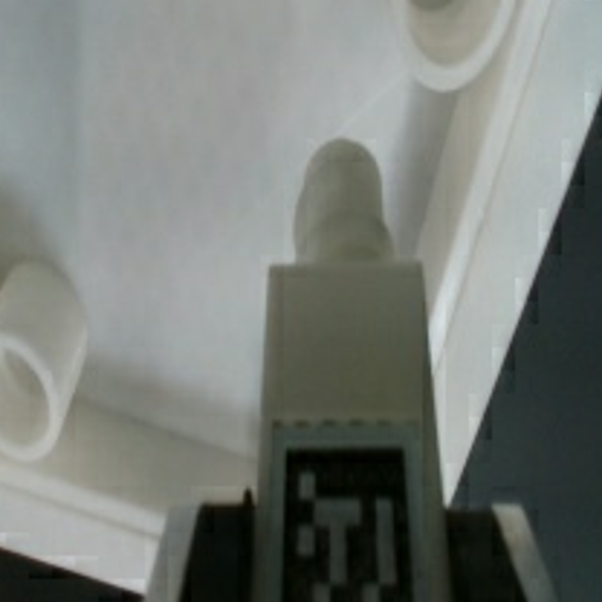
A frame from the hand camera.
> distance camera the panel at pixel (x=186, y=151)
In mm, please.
about 159 mm
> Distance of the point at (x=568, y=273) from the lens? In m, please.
about 0.174 m
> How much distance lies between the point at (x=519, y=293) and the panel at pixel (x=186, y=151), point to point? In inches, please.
about 4.5 in
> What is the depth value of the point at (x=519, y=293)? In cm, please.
about 14.4 cm
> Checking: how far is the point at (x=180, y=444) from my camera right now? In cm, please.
about 19.5 cm
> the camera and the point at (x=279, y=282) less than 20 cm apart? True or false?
true
